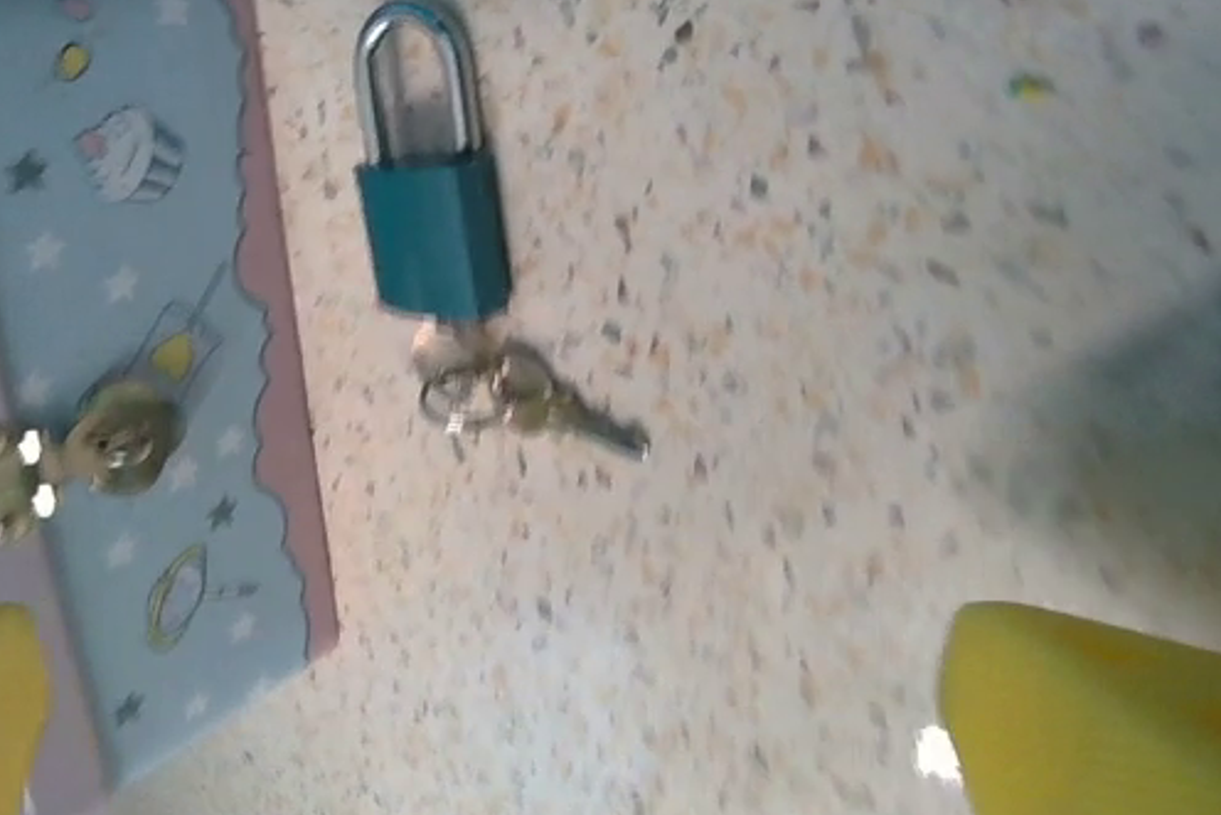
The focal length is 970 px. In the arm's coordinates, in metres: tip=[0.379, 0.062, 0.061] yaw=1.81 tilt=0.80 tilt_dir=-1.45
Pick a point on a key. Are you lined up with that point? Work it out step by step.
Key: pixel (535, 397)
Going straight down, the gripper lands at: (762, 462)
Error right in the picture ≈ -0.038 m
Error up in the picture ≈ -0.004 m
Picture right, in the arm's axes = (cos(yaw), sin(yaw)) = (cos(1.81), sin(1.81)) = (-0.237, 0.972)
Picture up, in the arm's axes = (-sin(yaw), cos(yaw)) = (-0.972, -0.237)
Move = error right × picture right + error up × picture up = -0.038 × (-0.237, 0.972) + (-0.004) × (-0.972, -0.237) = (0.013, -0.036) m
Goal = tip + move = (0.379, 0.062) + (0.013, -0.036) = (0.392, 0.026) m
Distance to move = √(0.013² + (-0.036)²) = 0.038 m
Lined up (within 0.02 m)? 0.038 ≥ 0.02, so no
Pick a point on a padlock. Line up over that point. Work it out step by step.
Padlock: pixel (432, 205)
Going straight down, the gripper lands at: (762, 462)
Error right in the picture ≈ -0.051 m
Error up in the picture ≈ 0.027 m
Picture right, in the arm's axes = (cos(yaw), sin(yaw)) = (cos(1.81), sin(1.81)) = (-0.237, 0.972)
Picture up, in the arm's axes = (-sin(yaw), cos(yaw)) = (-0.972, -0.237)
Move = error right × picture right + error up × picture up = -0.051 × (-0.237, 0.972) + 0.027 × (-0.972, -0.237) = (-0.014, -0.056) m
Goal = tip + move = (0.379, 0.062) + (-0.014, -0.056) = (0.365, 0.006) m
Distance to move = √((-0.014)² + (-0.056)²) = 0.058 m
Lined up before the move (within 0.02 m)? 0.058 ≥ 0.02, so no
